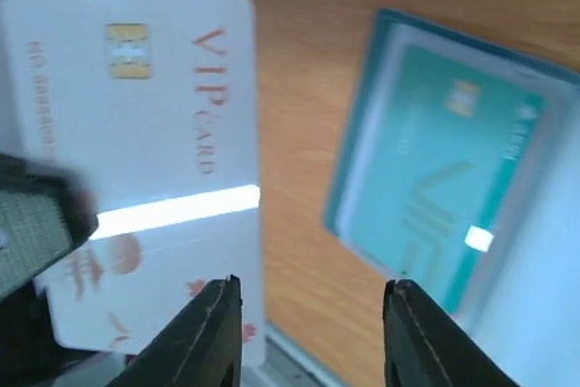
[request] Suppose the pale credit card at (135,86) and the teal card at (453,131) traded spots. Would the pale credit card at (135,86) then be nearer the camera than the teal card at (453,131)?
[reply] no
[request] Does nudging the pale credit card at (135,86) toward the right edge of the picture mean closing in on the teal card at (453,131) sideways?
[reply] yes
[request] From the camera's view, does putting your hand on the left side of the pale credit card at (135,86) and pushing move the pale credit card at (135,86) toward the teal card at (453,131)?
[reply] yes
[request] If a function returns true when its first argument is nearer the camera, does `check(the pale credit card at (135,86), the teal card at (453,131))` return true?
[reply] yes
